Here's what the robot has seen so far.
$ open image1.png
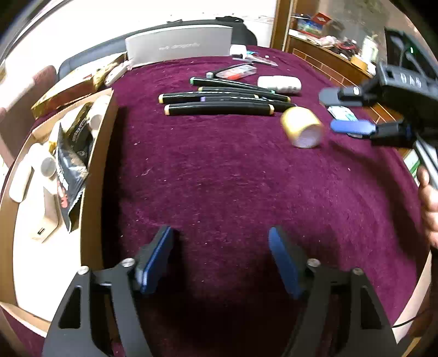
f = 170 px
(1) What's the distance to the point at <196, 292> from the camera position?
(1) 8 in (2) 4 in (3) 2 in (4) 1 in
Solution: (2) 4 in
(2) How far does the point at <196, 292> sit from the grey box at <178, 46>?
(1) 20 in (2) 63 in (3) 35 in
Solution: (1) 20 in
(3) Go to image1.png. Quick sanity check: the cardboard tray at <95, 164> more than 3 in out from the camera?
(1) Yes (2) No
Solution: (1) Yes
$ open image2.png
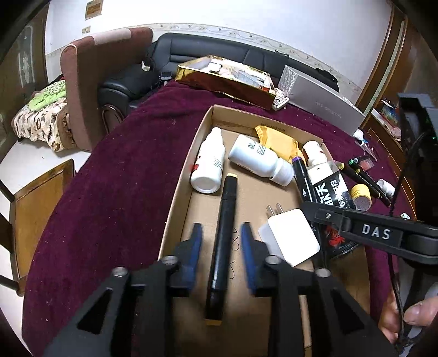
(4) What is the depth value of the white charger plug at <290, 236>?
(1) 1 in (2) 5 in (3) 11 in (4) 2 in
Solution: (2) 5 in
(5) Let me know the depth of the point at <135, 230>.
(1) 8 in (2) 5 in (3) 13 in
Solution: (2) 5 in
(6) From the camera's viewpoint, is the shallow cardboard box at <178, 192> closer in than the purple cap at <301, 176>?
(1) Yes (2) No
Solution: (1) Yes
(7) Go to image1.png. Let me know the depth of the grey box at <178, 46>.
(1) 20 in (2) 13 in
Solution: (2) 13 in
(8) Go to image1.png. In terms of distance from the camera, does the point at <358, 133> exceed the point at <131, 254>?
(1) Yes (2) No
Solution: (1) Yes
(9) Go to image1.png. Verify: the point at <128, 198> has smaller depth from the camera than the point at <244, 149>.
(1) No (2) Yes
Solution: (2) Yes
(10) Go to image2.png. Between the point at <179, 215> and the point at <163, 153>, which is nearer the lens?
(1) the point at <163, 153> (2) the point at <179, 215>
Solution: (2) the point at <179, 215>
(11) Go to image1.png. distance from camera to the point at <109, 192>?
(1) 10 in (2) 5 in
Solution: (2) 5 in
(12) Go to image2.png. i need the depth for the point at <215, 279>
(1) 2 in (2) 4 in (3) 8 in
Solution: (2) 4 in
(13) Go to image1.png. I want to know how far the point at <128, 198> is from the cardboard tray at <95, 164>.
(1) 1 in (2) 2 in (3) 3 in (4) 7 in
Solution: (2) 2 in
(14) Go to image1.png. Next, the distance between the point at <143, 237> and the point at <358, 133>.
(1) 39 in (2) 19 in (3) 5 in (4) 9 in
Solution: (4) 9 in
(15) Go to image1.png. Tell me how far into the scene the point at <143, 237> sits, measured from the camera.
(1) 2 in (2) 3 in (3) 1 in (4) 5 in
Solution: (4) 5 in
